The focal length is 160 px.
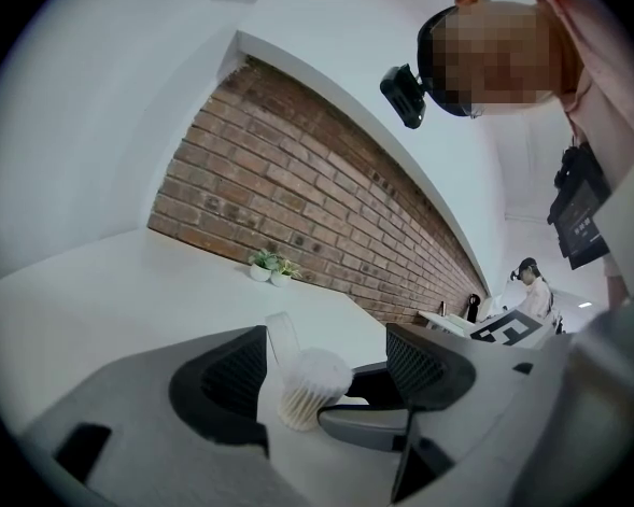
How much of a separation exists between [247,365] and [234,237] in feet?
1.660

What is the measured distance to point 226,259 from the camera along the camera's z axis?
0.484m

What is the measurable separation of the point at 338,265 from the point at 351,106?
2.062 feet

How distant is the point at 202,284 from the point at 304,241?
1.244 feet

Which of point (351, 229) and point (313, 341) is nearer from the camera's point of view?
point (313, 341)

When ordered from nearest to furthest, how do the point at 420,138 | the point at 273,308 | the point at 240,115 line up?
the point at 273,308
the point at 240,115
the point at 420,138

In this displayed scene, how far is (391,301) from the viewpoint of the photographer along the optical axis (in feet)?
3.048

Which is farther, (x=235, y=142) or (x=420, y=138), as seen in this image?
(x=420, y=138)

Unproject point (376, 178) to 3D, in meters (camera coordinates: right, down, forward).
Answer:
(0.274, -0.352, 0.683)

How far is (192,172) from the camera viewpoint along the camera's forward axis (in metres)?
0.402

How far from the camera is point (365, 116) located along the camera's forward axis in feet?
1.528

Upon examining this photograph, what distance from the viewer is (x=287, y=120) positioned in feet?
1.560

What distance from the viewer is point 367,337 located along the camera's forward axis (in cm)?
39.1

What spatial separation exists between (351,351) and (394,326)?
278mm

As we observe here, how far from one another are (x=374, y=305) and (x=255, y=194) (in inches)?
31.64

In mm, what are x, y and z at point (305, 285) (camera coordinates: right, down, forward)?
(-45, 121, 599)

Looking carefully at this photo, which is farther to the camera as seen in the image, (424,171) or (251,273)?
(424,171)

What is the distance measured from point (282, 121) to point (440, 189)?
2.688ft

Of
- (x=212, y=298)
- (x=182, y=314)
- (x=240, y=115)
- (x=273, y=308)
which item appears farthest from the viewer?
(x=240, y=115)

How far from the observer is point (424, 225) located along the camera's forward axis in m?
0.918

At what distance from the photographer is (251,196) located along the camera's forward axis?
496mm

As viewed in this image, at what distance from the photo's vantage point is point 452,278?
1.339m

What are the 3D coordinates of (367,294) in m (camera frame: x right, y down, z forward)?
(0.265, 0.218, 0.819)
